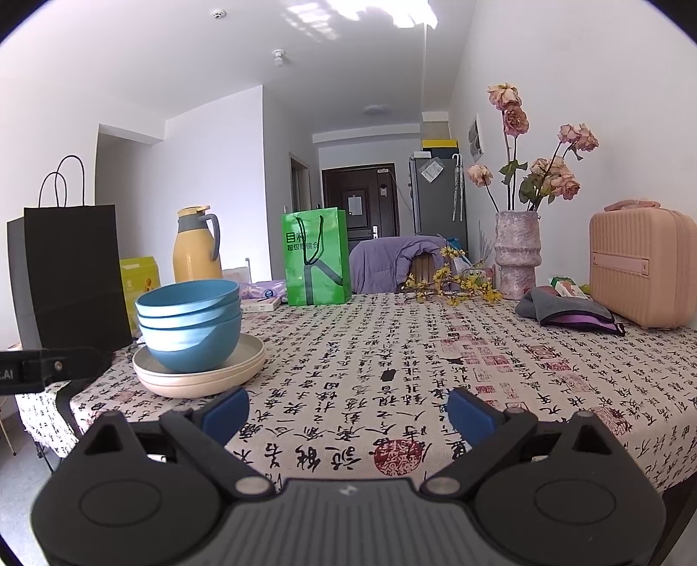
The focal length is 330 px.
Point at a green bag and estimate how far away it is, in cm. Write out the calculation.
Pixel: (316, 236)
Edge pixels: (285, 260), (348, 255)
Size in the image = √((348 − 285)² + (260 − 255)²) = 63 px
Actual size ≈ 18.4 cm
Depth = focal length × actual size / size in the image = 330 × 18.4 / 63 = 96.4 cm
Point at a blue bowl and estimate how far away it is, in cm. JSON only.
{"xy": [197, 348], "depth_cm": 35.6}
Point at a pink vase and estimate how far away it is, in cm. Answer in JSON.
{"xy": [519, 244], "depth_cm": 75.3}
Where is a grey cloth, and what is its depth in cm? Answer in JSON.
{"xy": [381, 262], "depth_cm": 154.2}
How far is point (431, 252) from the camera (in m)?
1.466
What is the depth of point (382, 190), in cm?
495.3
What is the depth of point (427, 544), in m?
0.041
